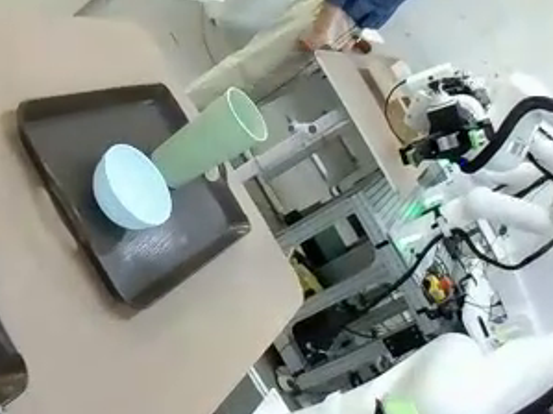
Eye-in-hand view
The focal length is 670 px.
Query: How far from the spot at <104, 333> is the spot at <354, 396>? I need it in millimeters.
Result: The straight-line distance between the spot at <354, 396> and the spot at <104, 333> is 476 millimetres.
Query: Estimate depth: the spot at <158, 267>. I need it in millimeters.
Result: Seen from the camera, the spot at <158, 267> lies at a depth of 858 millimetres.
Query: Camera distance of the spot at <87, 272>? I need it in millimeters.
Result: Seen from the camera, the spot at <87, 272> lies at a depth of 749 millimetres.
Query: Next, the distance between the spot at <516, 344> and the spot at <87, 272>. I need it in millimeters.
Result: The distance separating the spot at <516, 344> and the spot at <87, 272> is roughly 617 millimetres.
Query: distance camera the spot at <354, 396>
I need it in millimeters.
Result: The spot at <354, 396> sits 1037 millimetres from the camera.
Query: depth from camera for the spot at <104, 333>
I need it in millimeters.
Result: Looking through the camera, the spot at <104, 333> is about 719 millimetres away.
